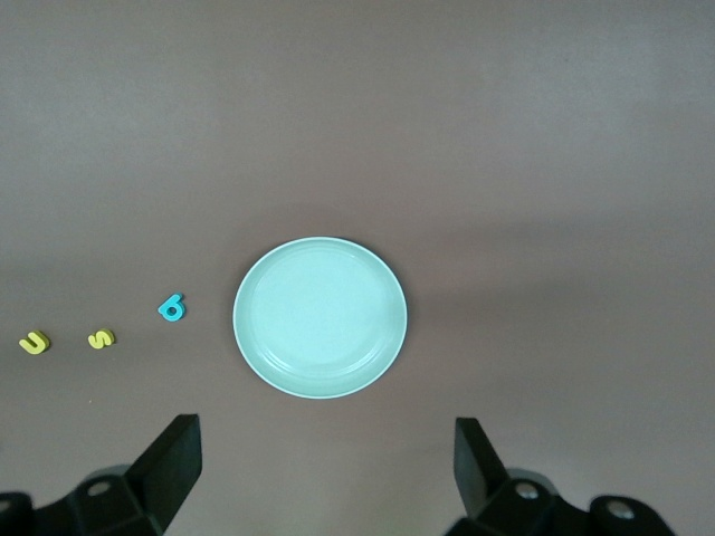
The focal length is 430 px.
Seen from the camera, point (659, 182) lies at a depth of 50 centimeters.
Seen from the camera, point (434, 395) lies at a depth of 55 centimeters.
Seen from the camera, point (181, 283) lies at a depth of 50 centimeters.
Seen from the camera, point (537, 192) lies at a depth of 49 centimeters.
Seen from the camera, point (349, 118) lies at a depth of 46 centimeters.
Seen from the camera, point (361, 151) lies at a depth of 47 centimeters.
